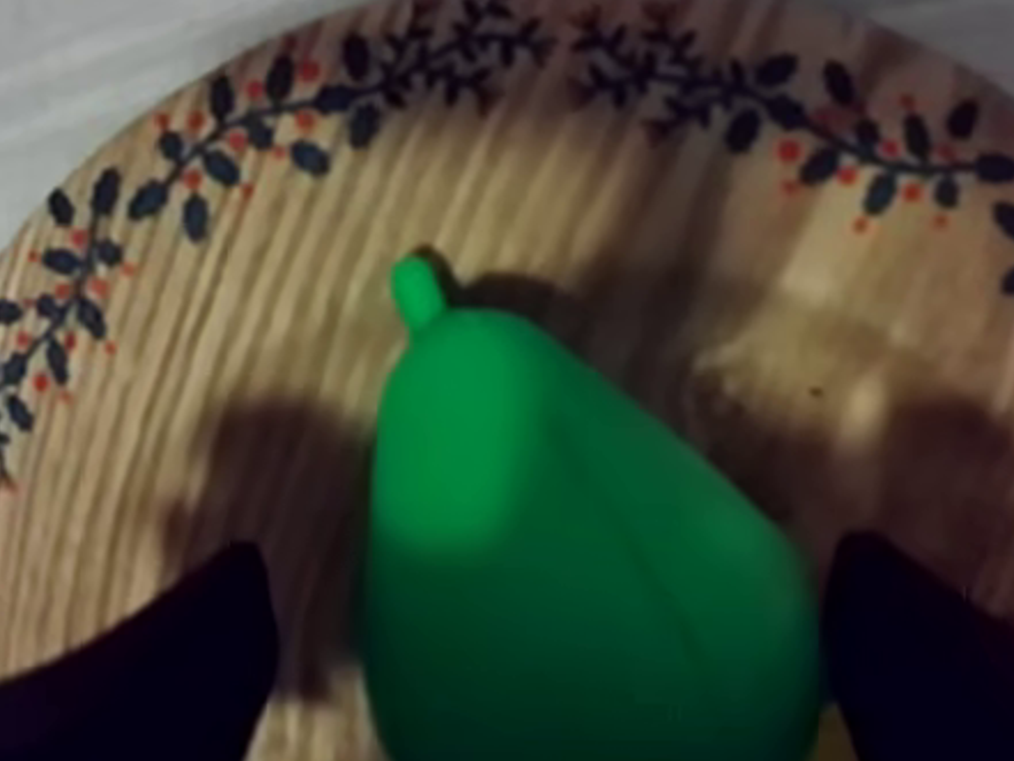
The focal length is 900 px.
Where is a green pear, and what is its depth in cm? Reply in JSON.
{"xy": [571, 566], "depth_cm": 9.6}
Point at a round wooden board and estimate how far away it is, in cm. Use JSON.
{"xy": [134, 277], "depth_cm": 13.9}
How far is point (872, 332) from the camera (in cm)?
14.1
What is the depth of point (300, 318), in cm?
14.1
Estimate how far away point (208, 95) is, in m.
0.136
